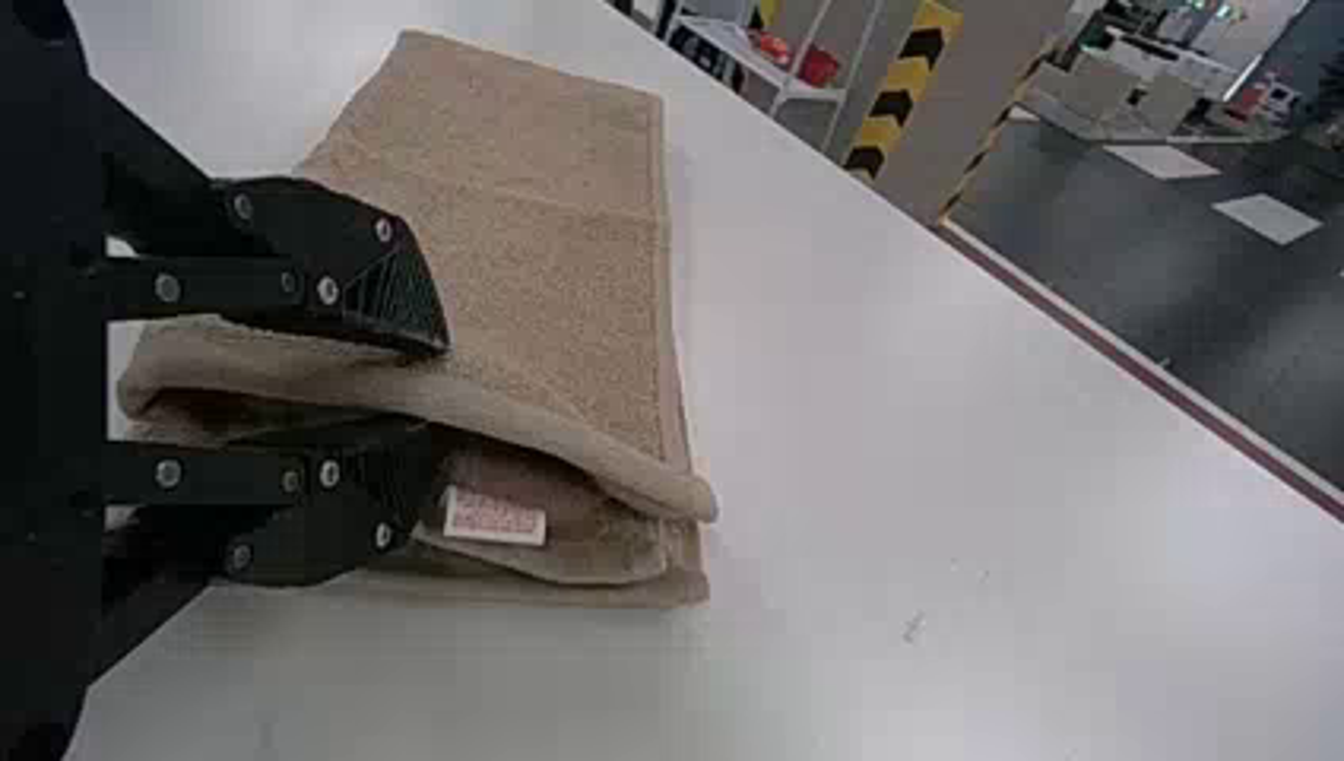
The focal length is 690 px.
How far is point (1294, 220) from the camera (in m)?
5.900
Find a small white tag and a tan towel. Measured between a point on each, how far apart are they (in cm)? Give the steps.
Small white tag: pixel (486, 518), depth ~ 20.1 cm
Tan towel: pixel (492, 147), depth ~ 38.6 cm
Offset in the image plane ~ 17.8 cm
Depth offset = 38.6 - 20.1 = 18.5 cm
Distance = sqrt(offset in the image plane**2 + depth offset**2) = sqrt(17.8**2 + 18.5**2) = 25.7 cm
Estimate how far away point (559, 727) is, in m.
0.181
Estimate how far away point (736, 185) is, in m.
0.492
